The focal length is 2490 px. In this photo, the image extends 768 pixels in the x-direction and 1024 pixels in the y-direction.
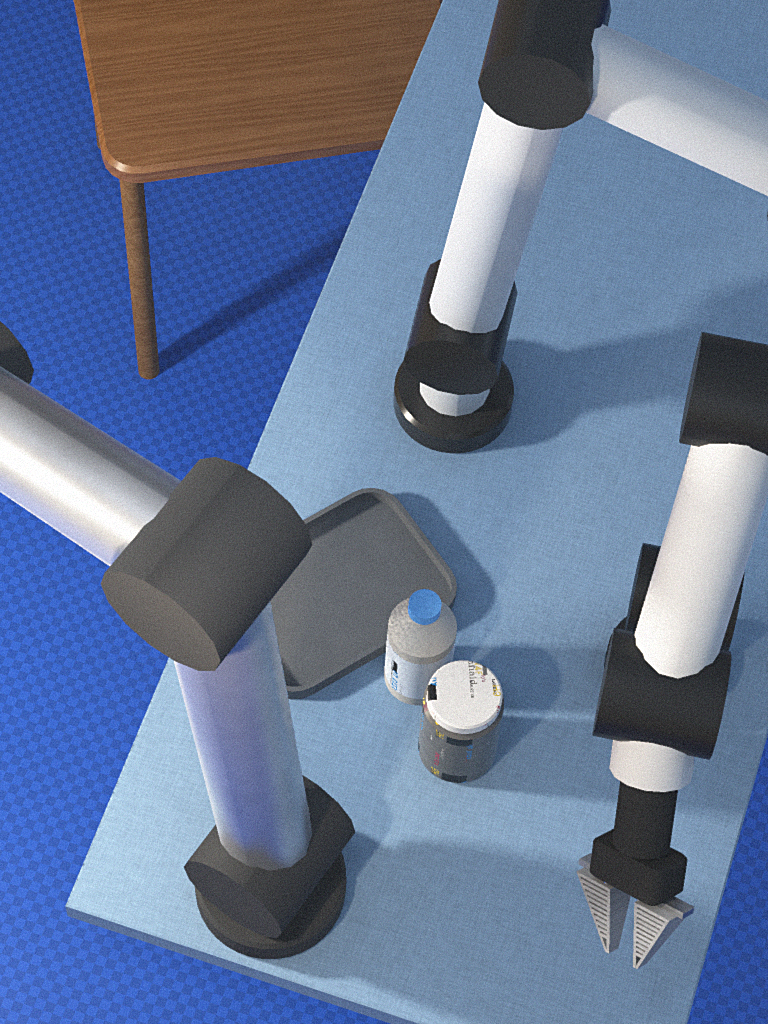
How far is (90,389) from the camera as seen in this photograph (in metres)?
3.273

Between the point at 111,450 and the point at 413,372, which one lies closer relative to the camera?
the point at 111,450

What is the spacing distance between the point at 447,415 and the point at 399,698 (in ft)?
0.997

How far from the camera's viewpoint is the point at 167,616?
1751mm

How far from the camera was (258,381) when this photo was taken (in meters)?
3.288

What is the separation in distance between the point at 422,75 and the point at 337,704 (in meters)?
0.769

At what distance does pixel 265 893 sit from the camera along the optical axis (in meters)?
2.137

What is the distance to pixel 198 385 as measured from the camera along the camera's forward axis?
129.21 inches

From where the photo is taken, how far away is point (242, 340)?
3.319 m

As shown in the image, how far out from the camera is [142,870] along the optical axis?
229.1 centimetres

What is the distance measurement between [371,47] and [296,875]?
3.938ft

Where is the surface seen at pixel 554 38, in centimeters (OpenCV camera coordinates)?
(13.6, -37.8, 198.6)

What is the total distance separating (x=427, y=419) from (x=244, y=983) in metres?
0.777

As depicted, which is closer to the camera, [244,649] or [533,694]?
[244,649]

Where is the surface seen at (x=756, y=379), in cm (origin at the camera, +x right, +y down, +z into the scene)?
(27.7, -9.9, 185.3)

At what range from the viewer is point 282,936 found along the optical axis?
87.73 inches

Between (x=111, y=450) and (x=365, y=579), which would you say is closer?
(x=111, y=450)
